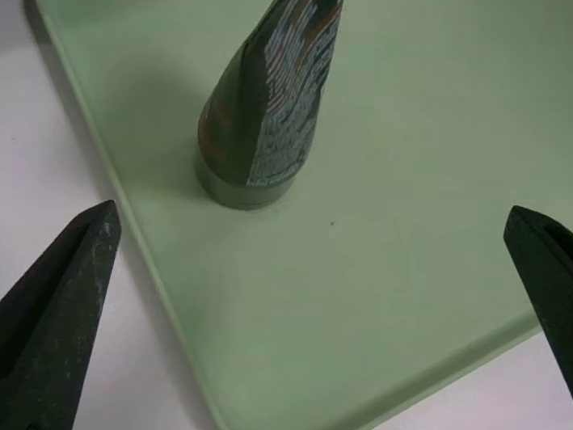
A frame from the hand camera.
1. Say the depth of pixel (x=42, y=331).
~8 cm
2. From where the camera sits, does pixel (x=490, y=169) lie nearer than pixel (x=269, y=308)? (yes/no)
No
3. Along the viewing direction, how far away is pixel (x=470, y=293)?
~25 cm
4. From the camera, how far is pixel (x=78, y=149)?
~23 cm
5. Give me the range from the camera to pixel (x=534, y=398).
~24 cm
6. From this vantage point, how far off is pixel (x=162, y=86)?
~25 cm
